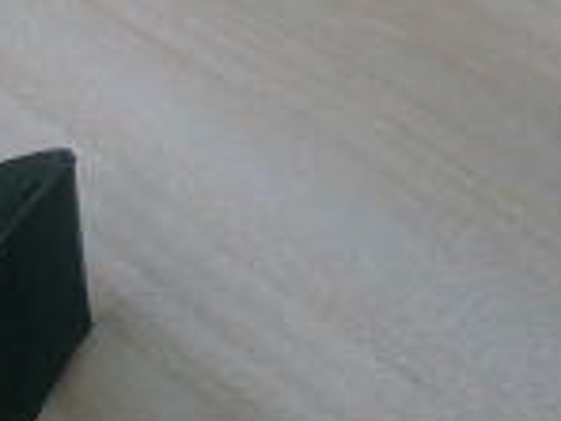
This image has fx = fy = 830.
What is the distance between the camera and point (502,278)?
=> 11.2 centimeters
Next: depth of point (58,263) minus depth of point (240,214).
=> -3.1 centimeters
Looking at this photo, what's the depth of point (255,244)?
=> 11.6 centimeters
